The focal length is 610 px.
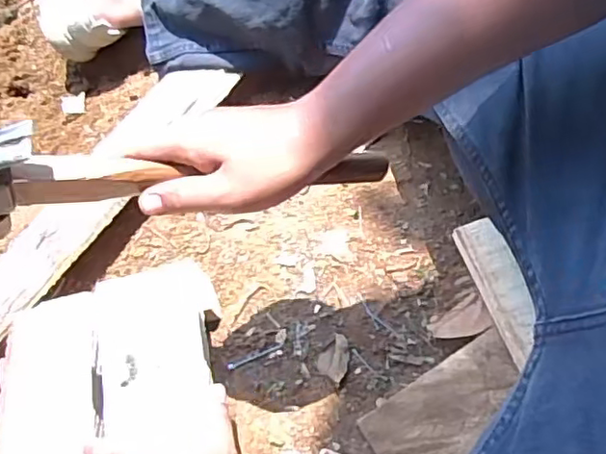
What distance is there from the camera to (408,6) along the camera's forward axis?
13.70 inches

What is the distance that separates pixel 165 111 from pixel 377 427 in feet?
1.284

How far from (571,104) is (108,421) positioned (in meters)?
0.421

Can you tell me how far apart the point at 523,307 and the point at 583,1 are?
250 millimetres

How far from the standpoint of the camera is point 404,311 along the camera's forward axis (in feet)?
1.840

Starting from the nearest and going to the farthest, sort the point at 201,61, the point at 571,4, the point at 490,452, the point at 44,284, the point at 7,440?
the point at 571,4 → the point at 490,452 → the point at 7,440 → the point at 44,284 → the point at 201,61

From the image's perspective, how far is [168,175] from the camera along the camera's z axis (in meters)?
0.385

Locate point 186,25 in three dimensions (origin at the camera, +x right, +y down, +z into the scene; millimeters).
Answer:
(-125, -217, 649)

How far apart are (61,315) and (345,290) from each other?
0.264 metres

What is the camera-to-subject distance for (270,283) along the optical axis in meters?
0.581

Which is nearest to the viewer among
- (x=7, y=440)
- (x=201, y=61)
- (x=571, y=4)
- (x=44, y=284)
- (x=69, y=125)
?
(x=571, y=4)

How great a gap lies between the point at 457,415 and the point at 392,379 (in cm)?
6.1

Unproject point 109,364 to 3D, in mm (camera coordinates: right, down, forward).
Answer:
(-169, 120, 523)

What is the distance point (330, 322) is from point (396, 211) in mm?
130

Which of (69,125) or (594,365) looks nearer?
(594,365)

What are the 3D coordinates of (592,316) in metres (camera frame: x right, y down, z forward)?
(0.163, 0.051, 0.355)

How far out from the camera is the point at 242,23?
1.972 ft

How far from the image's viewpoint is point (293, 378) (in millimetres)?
545

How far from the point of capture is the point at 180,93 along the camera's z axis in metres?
0.661

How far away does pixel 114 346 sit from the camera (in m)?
0.528

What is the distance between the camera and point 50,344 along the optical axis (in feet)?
1.773

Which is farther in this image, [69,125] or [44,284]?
[69,125]

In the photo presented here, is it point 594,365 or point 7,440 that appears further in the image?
point 7,440
